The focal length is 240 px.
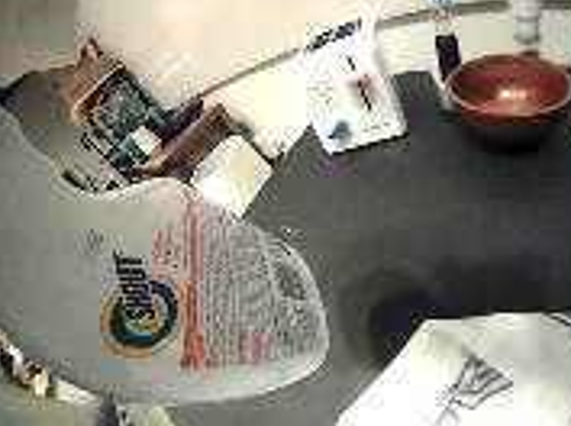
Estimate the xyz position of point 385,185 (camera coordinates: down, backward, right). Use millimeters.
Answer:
(-41, -346, 151)

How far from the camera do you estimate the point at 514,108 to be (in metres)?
0.25

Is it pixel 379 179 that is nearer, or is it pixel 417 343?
pixel 417 343

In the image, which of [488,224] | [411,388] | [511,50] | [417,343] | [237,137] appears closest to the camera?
[411,388]

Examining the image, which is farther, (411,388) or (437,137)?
(437,137)

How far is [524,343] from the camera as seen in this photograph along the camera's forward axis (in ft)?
0.37

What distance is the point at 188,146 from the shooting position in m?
1.08

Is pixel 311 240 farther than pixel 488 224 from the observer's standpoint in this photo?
Yes

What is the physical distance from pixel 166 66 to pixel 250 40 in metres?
0.72

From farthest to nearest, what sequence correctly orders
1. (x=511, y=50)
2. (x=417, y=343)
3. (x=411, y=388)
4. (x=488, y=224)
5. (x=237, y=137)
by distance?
1. (x=237, y=137)
2. (x=511, y=50)
3. (x=488, y=224)
4. (x=417, y=343)
5. (x=411, y=388)

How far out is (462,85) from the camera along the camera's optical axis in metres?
0.28

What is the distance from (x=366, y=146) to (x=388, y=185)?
11.7cm

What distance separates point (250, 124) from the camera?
124.2 cm

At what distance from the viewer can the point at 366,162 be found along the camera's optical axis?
1.310ft

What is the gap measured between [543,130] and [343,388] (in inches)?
14.97

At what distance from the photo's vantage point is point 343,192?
39.0 cm

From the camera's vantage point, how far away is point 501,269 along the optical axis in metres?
0.18

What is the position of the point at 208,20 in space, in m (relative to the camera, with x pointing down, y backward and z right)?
(-0.748, -0.798, -0.351)

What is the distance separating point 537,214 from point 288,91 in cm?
91.2

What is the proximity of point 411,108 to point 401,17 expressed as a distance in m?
0.28

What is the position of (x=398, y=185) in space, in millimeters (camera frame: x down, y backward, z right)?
(-40, -331, 166)

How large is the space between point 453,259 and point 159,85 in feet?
5.94

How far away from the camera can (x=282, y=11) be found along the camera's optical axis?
0.62 meters
